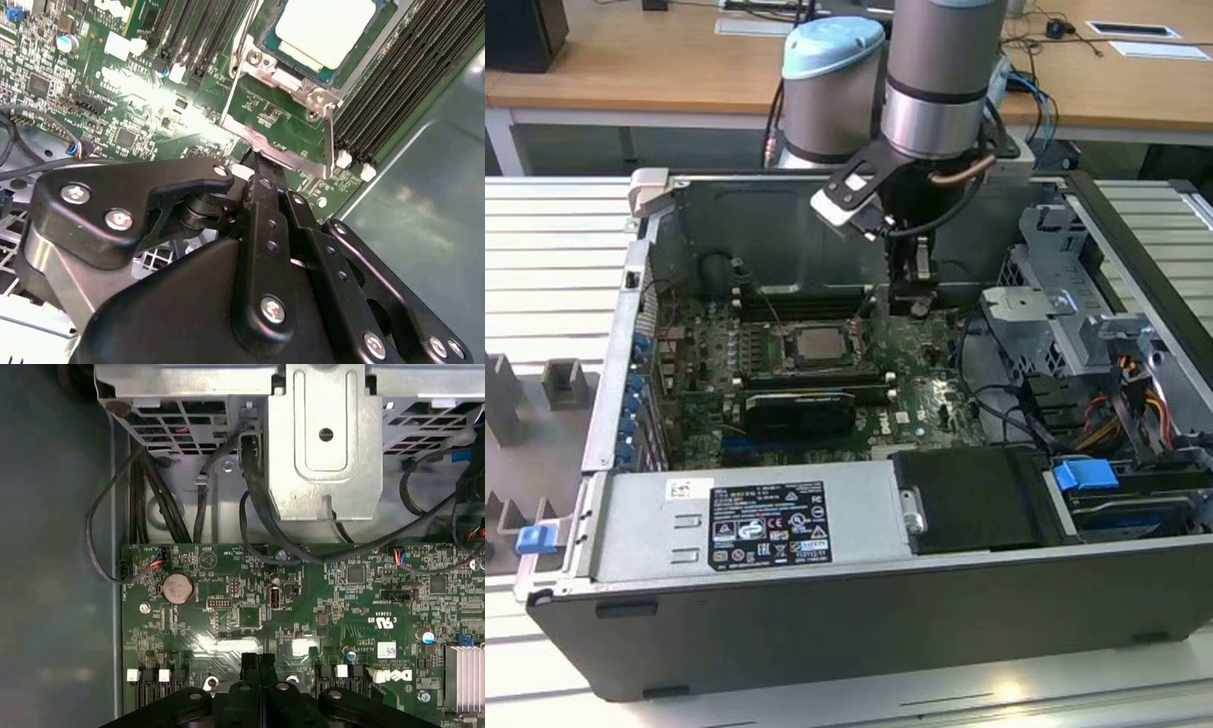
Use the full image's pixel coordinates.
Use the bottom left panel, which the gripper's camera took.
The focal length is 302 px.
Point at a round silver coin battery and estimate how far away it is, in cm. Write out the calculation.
Pixel: (179, 588)
Edges: (167, 577), (189, 599)
Span in the image = √((189 - 167)² + (599 - 577)²) = 31 px
Actual span ≈ 2.1 cm
Depth = focal length × actual span / span in the image = 302 × 2.1 / 31 = 20.5 cm
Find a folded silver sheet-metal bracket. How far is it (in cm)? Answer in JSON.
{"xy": [326, 440], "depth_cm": 12.6}
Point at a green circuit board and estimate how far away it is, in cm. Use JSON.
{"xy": [249, 622], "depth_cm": 20.8}
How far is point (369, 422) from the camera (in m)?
0.12
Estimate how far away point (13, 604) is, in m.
0.11
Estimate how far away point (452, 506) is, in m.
0.20
